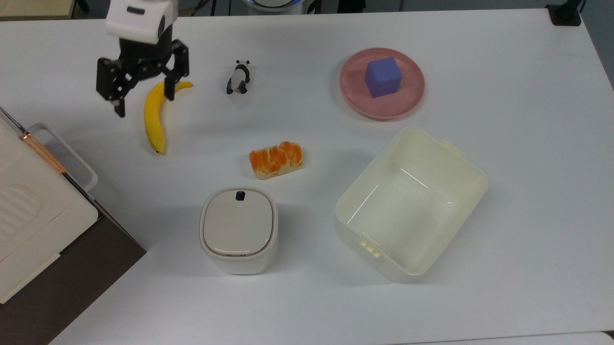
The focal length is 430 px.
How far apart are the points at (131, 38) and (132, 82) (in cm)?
12.3
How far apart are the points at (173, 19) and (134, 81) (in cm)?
11.8
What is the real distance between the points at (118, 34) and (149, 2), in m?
0.06
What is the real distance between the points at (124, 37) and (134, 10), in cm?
3.7
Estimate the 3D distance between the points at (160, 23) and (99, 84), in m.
0.16
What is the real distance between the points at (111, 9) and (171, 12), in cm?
7.6
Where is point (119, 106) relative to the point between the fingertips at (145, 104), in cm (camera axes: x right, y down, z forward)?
-2.2, 1.1, -4.8
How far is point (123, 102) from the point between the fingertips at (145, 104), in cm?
5.5
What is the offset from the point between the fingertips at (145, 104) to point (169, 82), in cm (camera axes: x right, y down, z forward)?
4.1, -3.8, 0.3
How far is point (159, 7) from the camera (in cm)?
55.8
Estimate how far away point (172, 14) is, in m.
0.59
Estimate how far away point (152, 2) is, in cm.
55.8
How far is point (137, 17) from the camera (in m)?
0.54
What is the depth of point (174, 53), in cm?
69.2
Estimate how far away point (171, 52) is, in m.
0.69
